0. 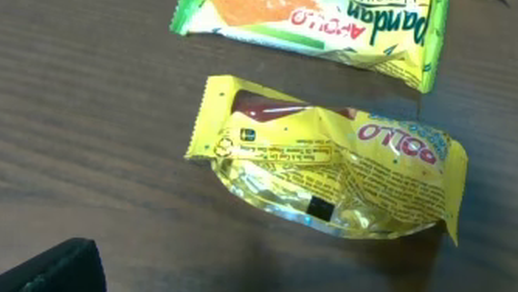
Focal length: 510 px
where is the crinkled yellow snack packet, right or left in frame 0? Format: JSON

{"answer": "right"}

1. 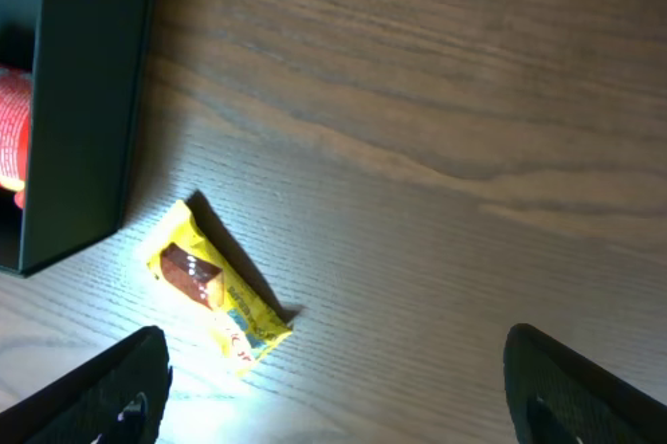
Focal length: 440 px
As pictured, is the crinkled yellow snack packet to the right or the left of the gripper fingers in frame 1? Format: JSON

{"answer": "left"}

